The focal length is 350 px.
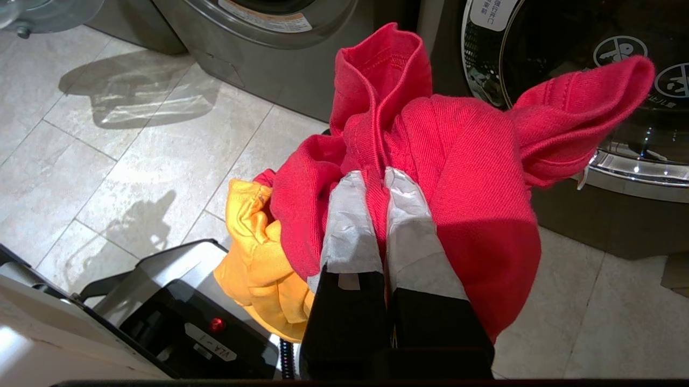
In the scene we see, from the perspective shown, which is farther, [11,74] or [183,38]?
[11,74]

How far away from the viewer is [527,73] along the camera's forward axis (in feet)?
1.62

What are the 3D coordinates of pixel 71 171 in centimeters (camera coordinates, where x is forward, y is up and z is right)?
(104.5, 5.8, -84.8)

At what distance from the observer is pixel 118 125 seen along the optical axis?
1.08 meters

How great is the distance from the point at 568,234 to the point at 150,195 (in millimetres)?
1138

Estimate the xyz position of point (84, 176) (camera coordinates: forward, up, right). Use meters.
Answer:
(1.037, 0.043, -0.801)

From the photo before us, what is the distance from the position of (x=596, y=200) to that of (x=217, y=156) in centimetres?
94.8

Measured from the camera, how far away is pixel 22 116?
3.679ft

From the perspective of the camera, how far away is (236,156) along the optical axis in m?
1.03

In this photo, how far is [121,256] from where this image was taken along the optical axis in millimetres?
952

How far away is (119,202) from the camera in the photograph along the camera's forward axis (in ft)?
3.29

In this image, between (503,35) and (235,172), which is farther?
(235,172)

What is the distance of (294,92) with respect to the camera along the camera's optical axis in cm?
94.3

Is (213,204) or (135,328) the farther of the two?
(213,204)

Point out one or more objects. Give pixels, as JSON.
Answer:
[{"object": "pink-red garment", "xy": [468, 160]}, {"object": "yellow garment", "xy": [258, 279]}]

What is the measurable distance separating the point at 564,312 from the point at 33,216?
4.850 feet

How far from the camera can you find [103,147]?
1.06 m

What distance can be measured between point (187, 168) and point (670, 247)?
1.19m
